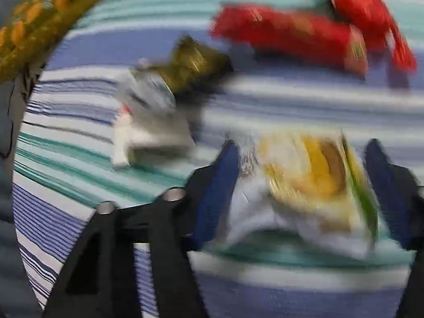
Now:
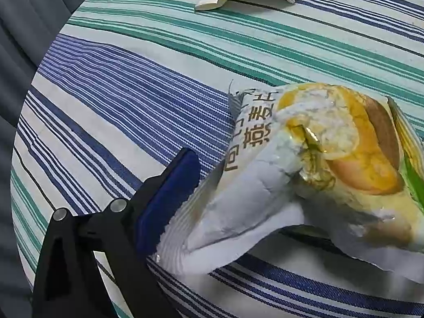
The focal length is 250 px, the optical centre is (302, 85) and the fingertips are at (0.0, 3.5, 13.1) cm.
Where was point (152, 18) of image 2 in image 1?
[82, 177]
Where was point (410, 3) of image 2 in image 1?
[318, 107]
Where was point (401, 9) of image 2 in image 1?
[307, 120]
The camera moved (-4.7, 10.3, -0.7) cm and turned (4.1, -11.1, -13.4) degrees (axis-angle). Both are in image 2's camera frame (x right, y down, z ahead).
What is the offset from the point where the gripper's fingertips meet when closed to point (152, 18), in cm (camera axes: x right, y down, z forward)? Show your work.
Match in image 1: (82, 177)
Lens distortion: too large to triangulate
Depth by eye ≈ 17.6 cm
Right of the camera ≈ -12.5 cm
Down from the camera ≈ -5.6 cm
From the fingertips = (right, down, depth) - fingertips = (-12.5, -5.6, 17.6) - (0.0, 3.5, 13.1) = (-12.5, -9.1, 4.5) cm
Between the fingers? no
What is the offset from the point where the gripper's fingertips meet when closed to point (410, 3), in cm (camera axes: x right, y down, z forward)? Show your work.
Match in image 1: (318, 107)
Lens distortion: large, but it mostly cancels out here
With the camera's turn undone = (318, 107) rotated by (-4.1, 11.1, 13.4) degrees = (360, 135)
Disparity in y = 135 - 3 = 132 px
Pixels from centre = 135 - 85 = 50 px
Depth = (focal length * move down - pixels from centre * move ahead) / disparity = (250 * 10.3 - 50 * (-0.7)) / 132 = (2575 - (-35)) / 132 = 2610 / 132 = 19.8 cm
Right of the camera ≈ 9.6 cm
Down from the camera ≈ -7.2 cm
From the fingertips = (right, down, depth) - fingertips = (9.6, -7.2, 19.8) - (0.0, 3.5, 13.1) = (9.6, -10.7, 6.7) cm
Between the fingers? no
